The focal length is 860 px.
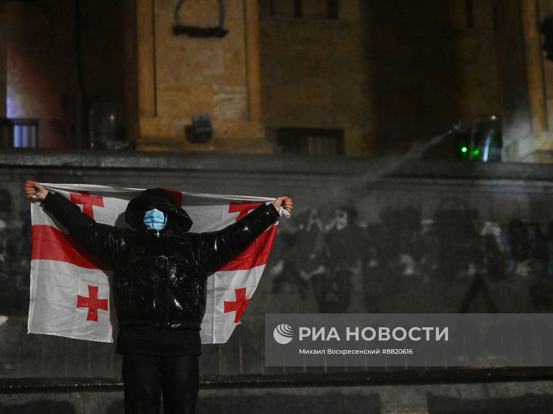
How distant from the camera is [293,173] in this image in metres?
10.9

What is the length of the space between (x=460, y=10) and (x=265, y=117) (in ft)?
17.1

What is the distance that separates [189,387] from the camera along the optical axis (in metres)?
6.35

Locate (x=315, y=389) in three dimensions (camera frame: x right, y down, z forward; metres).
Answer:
(0.36, 1.69, 7.99)

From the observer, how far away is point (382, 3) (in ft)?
61.2

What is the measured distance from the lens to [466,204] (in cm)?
1135

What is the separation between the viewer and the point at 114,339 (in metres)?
7.38

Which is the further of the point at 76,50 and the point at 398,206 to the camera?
the point at 76,50

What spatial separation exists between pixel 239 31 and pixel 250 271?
529 centimetres

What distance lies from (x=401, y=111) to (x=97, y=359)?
1075 centimetres

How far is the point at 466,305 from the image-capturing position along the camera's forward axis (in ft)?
35.9

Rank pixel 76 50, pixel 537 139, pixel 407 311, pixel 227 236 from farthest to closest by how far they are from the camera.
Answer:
pixel 76 50 > pixel 537 139 > pixel 407 311 > pixel 227 236

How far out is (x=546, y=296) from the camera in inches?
444

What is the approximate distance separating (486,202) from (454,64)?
8.03m

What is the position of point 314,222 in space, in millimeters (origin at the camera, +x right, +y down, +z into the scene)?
(469, 189, 10734)

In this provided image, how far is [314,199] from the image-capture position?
1085cm

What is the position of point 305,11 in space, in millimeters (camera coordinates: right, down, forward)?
(614, -4153, 18229)

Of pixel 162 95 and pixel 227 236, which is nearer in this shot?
pixel 227 236

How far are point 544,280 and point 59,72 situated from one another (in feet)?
35.0

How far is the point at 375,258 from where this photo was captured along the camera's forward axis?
10.8 m

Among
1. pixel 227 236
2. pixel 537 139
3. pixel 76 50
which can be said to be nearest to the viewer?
pixel 227 236

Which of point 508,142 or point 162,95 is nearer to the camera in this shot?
point 162,95

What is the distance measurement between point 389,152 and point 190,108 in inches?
294
